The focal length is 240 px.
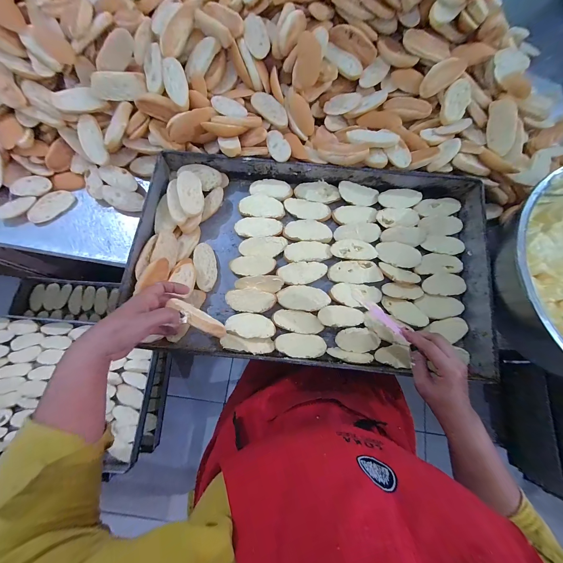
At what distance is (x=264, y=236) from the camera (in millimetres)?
479

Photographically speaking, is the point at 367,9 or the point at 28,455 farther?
the point at 367,9

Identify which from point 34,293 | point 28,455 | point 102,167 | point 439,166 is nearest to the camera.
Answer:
point 28,455

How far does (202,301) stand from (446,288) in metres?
0.46

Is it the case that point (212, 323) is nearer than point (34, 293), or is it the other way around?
point (212, 323)

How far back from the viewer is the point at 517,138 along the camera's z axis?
458 millimetres

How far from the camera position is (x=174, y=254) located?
45.3 cm

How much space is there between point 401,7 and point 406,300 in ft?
1.83

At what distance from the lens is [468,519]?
0.20 m

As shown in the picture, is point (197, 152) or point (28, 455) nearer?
point (28, 455)

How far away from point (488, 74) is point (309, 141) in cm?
39.7

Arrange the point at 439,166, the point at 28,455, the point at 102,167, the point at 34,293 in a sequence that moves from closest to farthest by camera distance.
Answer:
1. the point at 28,455
2. the point at 439,166
3. the point at 102,167
4. the point at 34,293

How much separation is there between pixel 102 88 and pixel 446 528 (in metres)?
0.77

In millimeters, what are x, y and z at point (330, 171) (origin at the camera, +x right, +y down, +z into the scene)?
(94, -211, 470)

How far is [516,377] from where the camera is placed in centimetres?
71.3

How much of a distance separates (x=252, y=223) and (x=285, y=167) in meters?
0.13

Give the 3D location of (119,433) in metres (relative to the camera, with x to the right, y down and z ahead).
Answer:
(-0.442, 0.416, 0.668)

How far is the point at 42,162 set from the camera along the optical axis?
0.49 m

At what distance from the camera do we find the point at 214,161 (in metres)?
0.48

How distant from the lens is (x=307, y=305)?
448mm

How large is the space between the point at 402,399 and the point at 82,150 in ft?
2.70

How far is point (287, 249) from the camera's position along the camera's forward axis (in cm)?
47.0

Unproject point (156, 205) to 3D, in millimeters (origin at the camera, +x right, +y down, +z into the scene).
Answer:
(-237, -145, 465)
